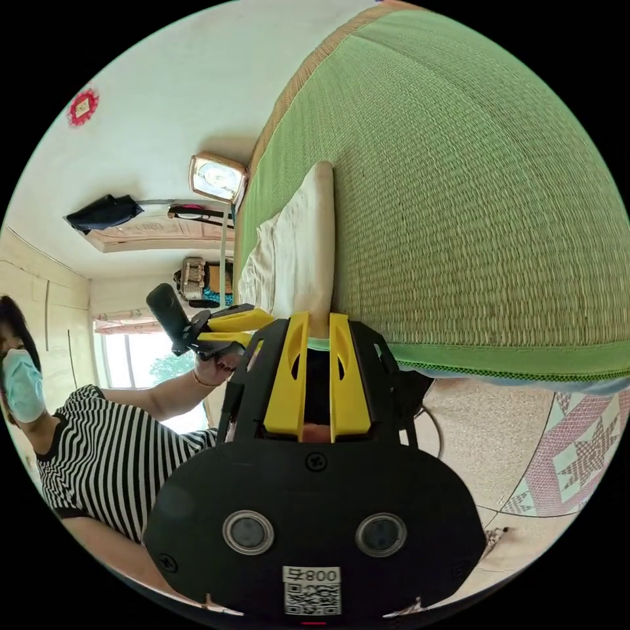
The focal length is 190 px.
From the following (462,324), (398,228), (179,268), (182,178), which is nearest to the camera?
(462,324)

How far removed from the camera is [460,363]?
0.089 meters

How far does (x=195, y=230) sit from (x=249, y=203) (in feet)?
4.117

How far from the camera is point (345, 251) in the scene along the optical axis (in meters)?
0.183

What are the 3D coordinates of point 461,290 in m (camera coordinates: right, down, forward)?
(0.086, -0.017, 0.091)

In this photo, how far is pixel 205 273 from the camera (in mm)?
2078

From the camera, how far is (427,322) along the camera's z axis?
0.112m

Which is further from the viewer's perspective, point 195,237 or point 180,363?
point 180,363

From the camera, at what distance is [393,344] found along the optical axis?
0.134 m

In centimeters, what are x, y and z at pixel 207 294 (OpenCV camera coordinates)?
(-146.3, -31.6, 215.9)

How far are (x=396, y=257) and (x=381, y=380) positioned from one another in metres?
0.098

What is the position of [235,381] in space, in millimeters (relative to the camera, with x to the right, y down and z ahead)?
(-36, 27, 73)

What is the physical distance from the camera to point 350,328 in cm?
10.6

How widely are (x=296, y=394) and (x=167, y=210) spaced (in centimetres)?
171.9

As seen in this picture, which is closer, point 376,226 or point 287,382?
point 287,382

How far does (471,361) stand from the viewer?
8.3 cm

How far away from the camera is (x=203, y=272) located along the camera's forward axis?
1.985m

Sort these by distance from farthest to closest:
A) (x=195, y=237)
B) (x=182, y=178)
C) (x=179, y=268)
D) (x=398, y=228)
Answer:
1. (x=179, y=268)
2. (x=195, y=237)
3. (x=182, y=178)
4. (x=398, y=228)

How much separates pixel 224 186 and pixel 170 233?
108.5cm

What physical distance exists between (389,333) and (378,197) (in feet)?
0.398

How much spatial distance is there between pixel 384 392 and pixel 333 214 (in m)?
0.185

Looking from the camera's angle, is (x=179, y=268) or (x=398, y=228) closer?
(x=398, y=228)

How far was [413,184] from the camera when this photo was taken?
0.109 meters
